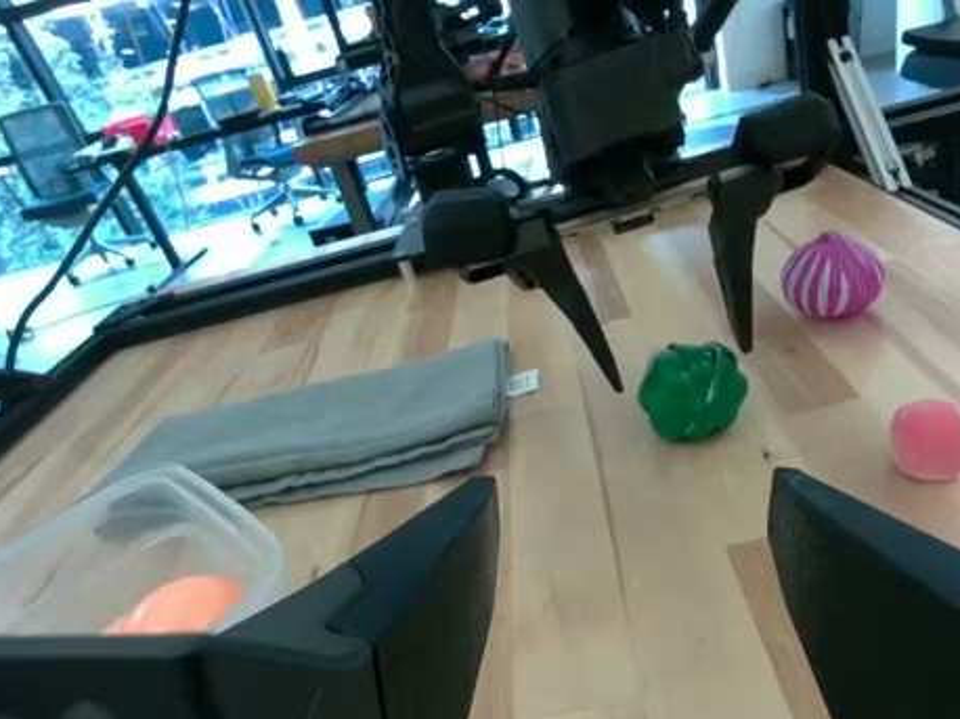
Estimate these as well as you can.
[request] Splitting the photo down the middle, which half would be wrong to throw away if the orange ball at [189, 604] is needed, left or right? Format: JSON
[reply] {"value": "left"}
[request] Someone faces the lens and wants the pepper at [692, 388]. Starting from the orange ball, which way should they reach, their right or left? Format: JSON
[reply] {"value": "left"}
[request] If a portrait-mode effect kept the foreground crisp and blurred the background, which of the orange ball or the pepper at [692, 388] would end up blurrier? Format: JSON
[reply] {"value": "the pepper"}
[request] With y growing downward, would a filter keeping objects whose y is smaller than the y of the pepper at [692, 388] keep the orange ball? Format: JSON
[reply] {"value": "no"}
